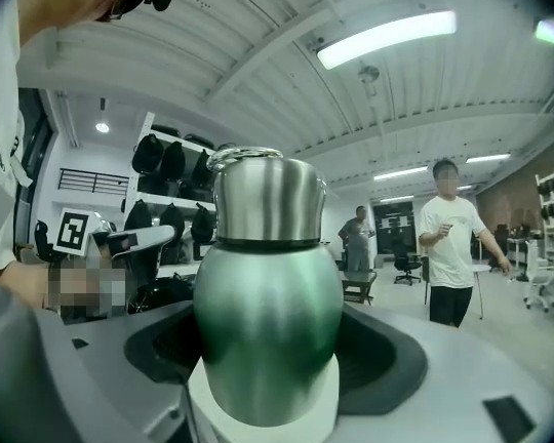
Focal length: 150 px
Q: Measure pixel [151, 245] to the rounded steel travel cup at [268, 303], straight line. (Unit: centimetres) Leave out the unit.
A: 25.9
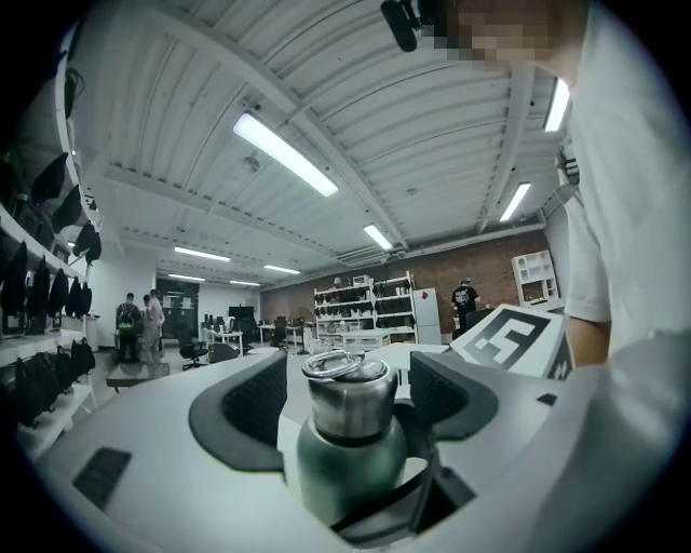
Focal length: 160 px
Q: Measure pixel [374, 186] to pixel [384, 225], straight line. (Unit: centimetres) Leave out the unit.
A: 127.2
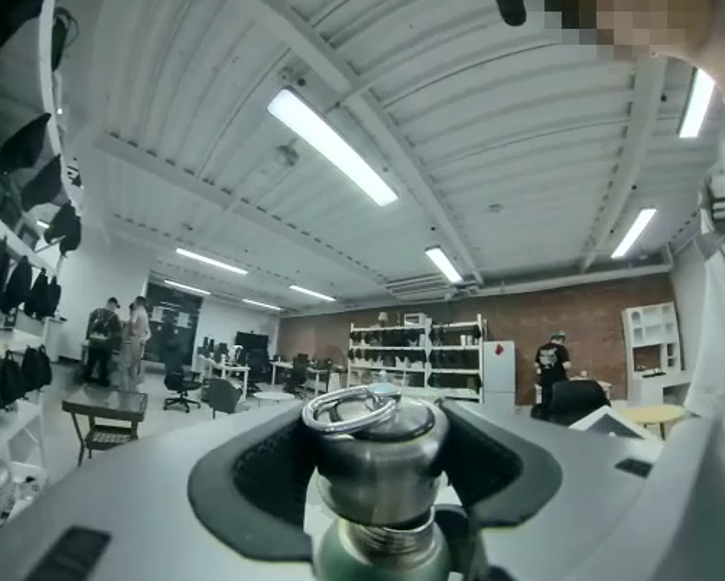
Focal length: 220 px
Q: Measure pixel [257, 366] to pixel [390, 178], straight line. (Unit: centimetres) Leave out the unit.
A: 498.3
